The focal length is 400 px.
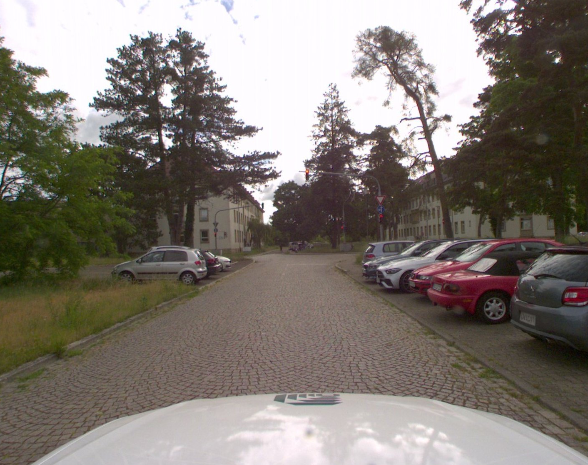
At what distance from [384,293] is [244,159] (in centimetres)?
2923

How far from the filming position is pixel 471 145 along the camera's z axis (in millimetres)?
18865

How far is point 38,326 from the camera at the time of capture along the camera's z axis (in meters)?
8.12

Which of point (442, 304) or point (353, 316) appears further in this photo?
point (353, 316)

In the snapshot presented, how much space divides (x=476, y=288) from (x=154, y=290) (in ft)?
32.0

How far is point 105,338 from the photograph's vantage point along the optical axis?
7431mm

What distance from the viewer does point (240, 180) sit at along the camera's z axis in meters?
34.2

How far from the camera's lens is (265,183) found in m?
38.2

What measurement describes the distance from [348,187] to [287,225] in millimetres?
21592

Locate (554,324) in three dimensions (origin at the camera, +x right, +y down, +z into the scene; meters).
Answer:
(3.10, 1.08, 4.71)

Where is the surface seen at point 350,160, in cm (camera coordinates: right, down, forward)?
(791, -976, 5572)

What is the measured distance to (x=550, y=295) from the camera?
4.85 metres

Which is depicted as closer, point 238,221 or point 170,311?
point 170,311

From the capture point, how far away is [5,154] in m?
13.5

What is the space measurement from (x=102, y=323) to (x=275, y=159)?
31.9 meters

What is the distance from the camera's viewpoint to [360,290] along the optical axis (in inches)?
508

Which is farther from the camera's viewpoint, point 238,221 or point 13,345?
point 238,221

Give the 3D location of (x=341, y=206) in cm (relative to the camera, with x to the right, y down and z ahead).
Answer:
(691, -361, 5756)

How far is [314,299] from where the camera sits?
10.7 meters

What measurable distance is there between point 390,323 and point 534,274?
2.83 m

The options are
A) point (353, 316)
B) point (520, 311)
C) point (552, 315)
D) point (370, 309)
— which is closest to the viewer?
point (552, 315)

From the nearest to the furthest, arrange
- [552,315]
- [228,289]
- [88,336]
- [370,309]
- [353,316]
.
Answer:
[552,315]
[88,336]
[353,316]
[370,309]
[228,289]

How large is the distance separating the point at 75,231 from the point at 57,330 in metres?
10.9
